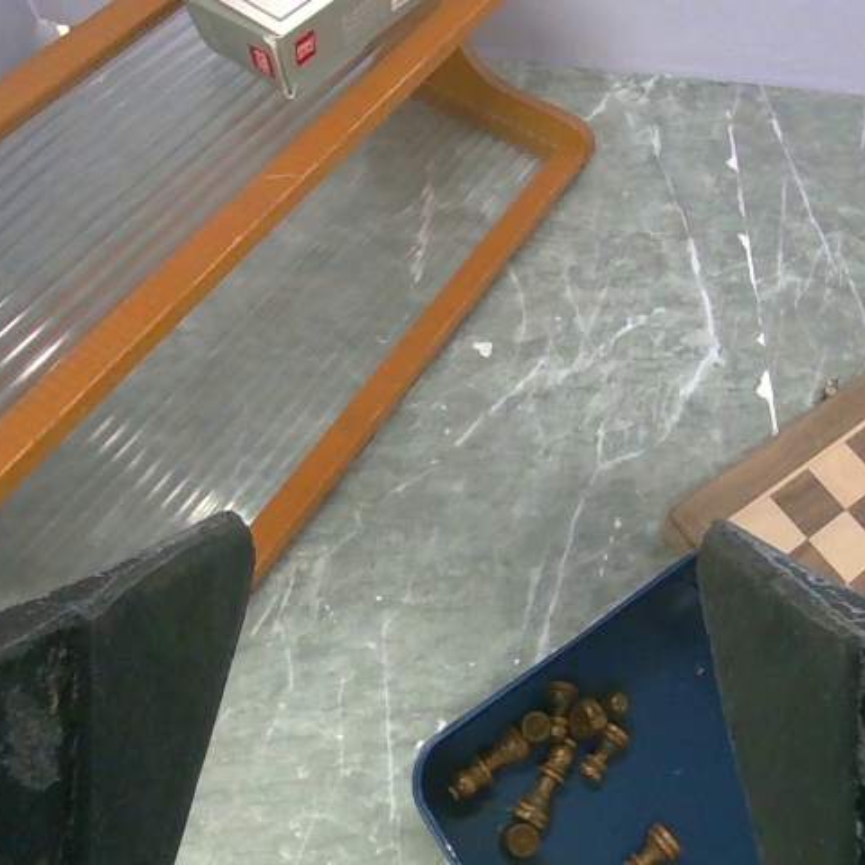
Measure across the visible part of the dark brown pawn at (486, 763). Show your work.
Actual size ≈ 4.1 cm
Edges: (448, 791), (523, 738)
Size in the image = sqrt((523 - 448)^2 + (791 - 738)^2) = 92 px
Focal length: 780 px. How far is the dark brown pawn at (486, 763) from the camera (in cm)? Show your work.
Distance from the camera = focal length * actual size / size in the image = 780 * 4.1 / 92 = 34.8 cm
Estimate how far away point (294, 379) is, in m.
0.462
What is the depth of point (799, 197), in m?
0.565
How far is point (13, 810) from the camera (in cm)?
7.8
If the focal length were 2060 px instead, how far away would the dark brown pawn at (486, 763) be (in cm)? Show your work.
Distance from the camera = focal length * actual size / size in the image = 2060 * 4.1 / 92 = 91.8 cm
